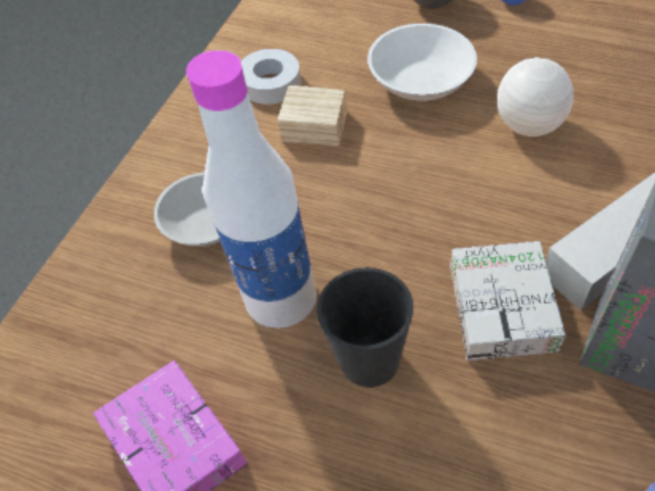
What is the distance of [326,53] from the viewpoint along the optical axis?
75.5 cm

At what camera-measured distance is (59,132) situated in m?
1.96

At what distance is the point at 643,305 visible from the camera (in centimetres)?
41.3

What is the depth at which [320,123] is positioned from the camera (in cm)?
64.7

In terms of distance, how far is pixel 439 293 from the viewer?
552 mm

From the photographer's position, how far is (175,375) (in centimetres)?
49.8

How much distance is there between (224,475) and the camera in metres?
0.47
